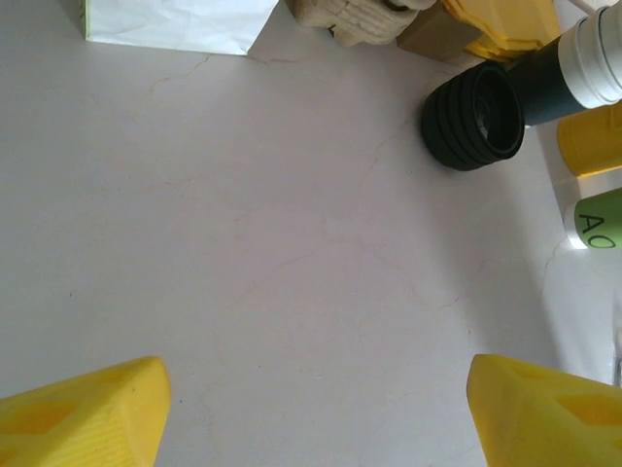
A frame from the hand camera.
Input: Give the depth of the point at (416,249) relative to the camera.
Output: 35.3 centimetres
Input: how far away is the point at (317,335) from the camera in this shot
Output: 28.8 centimetres
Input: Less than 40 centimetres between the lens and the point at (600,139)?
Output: no
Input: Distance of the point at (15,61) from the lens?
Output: 21.9 centimetres
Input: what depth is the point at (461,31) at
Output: 36.2 centimetres
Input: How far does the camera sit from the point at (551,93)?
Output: 37.7 centimetres
